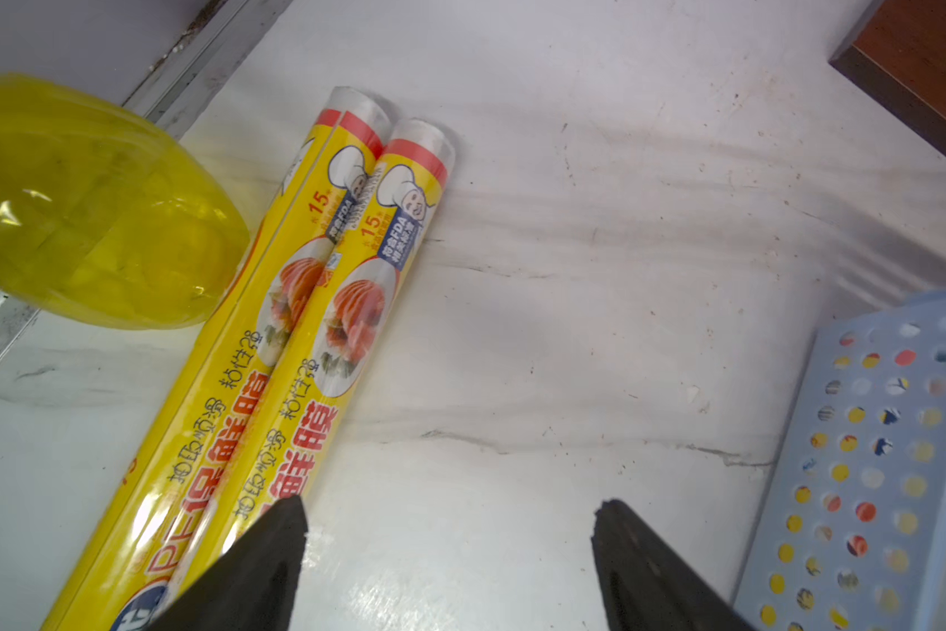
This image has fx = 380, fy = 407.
<question>From the camera's view, which side of the yellow-labelled plastic wrap roll at column 141, row 539, right or left, is nearer to the gripper?</question>
<answer>right</answer>
<question>Pulling the yellow-labelled plastic wrap roll at column 141, row 539 to centre it in the picture: is the leading edge its left or right side?</question>
<answer>right</answer>
